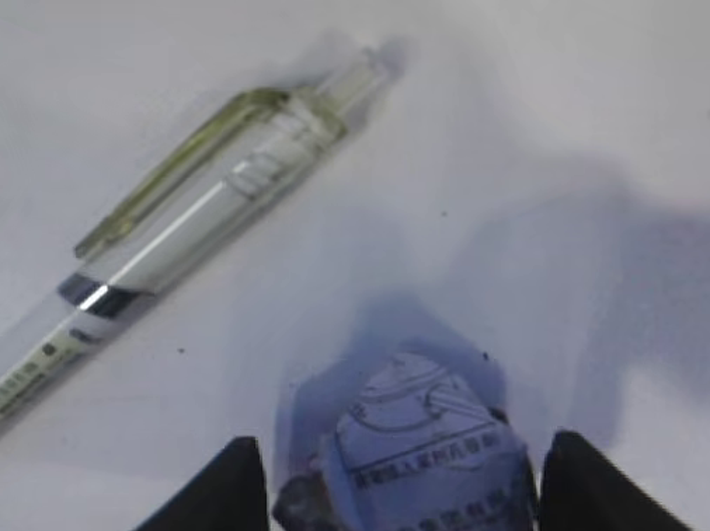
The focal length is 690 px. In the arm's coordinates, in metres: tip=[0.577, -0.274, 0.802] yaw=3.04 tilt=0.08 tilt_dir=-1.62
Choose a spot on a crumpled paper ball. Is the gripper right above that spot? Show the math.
Crumpled paper ball: at (427, 510)
Spot straight below the gripper: (400, 454)
Error right in the picture: about 0.004 m
Error up in the picture: about -0.002 m
Picture right, in the arm's axes = (cos(yaw), sin(yaw)) = (cos(3.04), sin(3.04)) = (-0.995, 0.101)
Picture up, in the arm's axes = (-sin(yaw), cos(yaw)) = (-0.101, -0.995)
Move = error right * picture right + error up * picture up = 0.004 * (-0.995, 0.101) + (-0.002) * (-0.101, -0.995) = (-0.004, 0.002) m
New position = tip + move = (0.577, -0.274) + (-0.004, 0.002) = (0.573, -0.272) m
Distance to move = sqrt((-0.004)^2 + 0.002^2) = 0.004 m
Lined up (within 0.02 m)? 0.004 < 0.02, so yes
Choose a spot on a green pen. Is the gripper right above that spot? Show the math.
Green pen: at (167, 245)
Spot straight below the gripper: (400, 454)
Error right in the picture: about -0.038 m
Error up in the picture: about 0.036 m
Picture right, in the arm's axes = (cos(yaw), sin(yaw)) = (cos(3.04), sin(3.04)) = (-0.995, 0.101)
Picture up, in the arm's axes = (-sin(yaw), cos(yaw)) = (-0.101, -0.995)
Move = error right * picture right + error up * picture up = -0.038 * (-0.995, 0.101) + 0.036 * (-0.101, -0.995) = (0.034, -0.040) m
New position = tip + move = (0.577, -0.274) + (0.034, -0.040) = (0.611, -0.314) m
Distance to move = sqrt(0.034^2 + (-0.040)^2) = 0.052 m
Lined up (within 0.02 m)? 0.052 >= 0.02, so no
